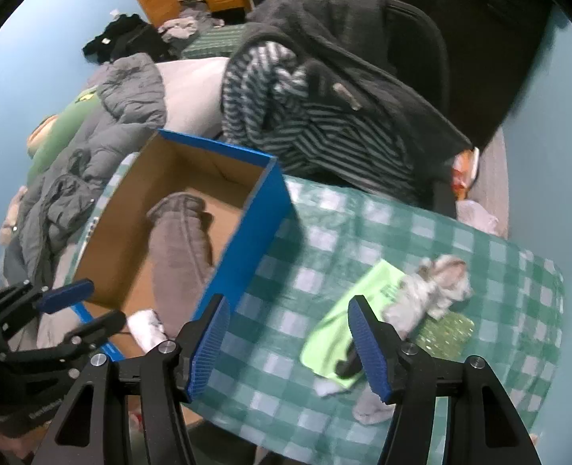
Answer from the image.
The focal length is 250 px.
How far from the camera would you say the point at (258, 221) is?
27.8 cm

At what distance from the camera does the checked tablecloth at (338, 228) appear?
33.3 cm

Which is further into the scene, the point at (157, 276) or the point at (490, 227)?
The point at (490, 227)

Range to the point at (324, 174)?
59.0 cm

